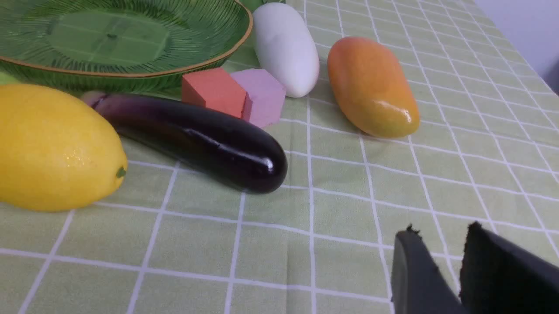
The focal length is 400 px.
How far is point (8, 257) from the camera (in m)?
0.203
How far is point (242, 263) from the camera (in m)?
0.231
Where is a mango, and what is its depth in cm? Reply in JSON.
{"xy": [370, 87], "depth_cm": 32.2}
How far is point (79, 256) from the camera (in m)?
0.211
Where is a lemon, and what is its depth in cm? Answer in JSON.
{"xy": [52, 148], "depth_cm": 19.0}
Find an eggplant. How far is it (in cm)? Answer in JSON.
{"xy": [191, 139], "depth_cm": 25.3}
